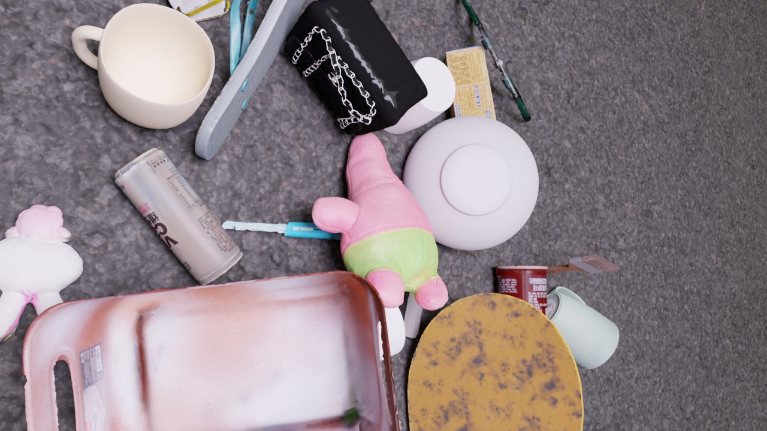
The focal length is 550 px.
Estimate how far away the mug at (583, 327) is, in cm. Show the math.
Edge pixels: (556, 287), (604, 364)
Real size across the line of sight ≈ 13.6 cm
Apparent size = sqrt((604 - 556)^2 + (364 - 287)^2) = 91 px
Distance = focal length * real size / apparent size = 550 * 13.6 / 91 = 82.2 cm
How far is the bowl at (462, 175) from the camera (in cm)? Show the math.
Edge pixels: (402, 181), (539, 181)
Real size across the line of sight ≈ 17.2 cm
Apparent size = 539 - 402 = 137 px
Distance = focal length * real size / apparent size = 550 * 17.2 / 137 = 69.1 cm
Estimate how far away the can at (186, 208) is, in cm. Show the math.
Edge pixels: (133, 159), (224, 273)
Real size across the line of sight ≈ 14.5 cm
Apparent size = sqrt((224 - 133)^2 + (273 - 159)^2) = 146 px
Distance = focal length * real size / apparent size = 550 * 14.5 / 146 = 54.6 cm
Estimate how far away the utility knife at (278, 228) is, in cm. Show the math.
Edge pixels: (222, 226), (340, 233)
Real size across the line of sight ≈ 13.6 cm
Apparent size = sqrt((340 - 222)^2 + (233 - 226)^2) = 118 px
Distance = focal length * real size / apparent size = 550 * 13.6 / 118 = 63.4 cm
